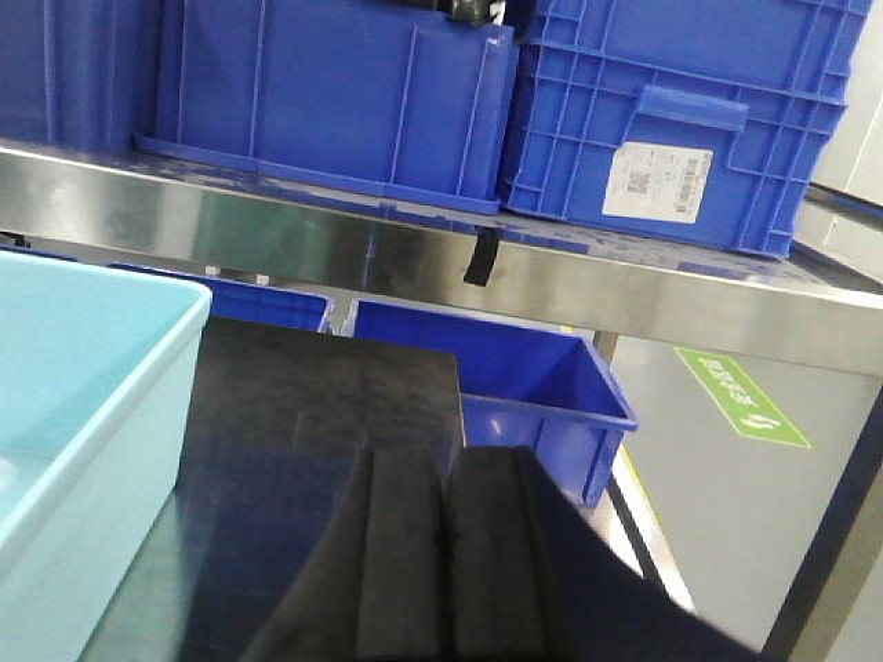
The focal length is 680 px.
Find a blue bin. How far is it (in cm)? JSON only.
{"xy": [375, 97], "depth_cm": 66.2}
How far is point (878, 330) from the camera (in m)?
0.56
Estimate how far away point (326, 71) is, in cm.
65.0
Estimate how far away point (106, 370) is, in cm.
33.3
